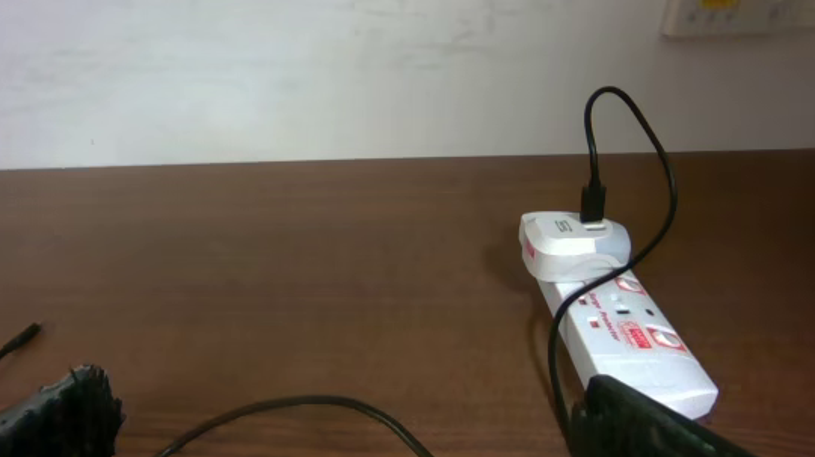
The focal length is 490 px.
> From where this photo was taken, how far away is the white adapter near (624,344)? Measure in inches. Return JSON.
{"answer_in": 11.6}
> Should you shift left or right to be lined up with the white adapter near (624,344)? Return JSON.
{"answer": "right"}
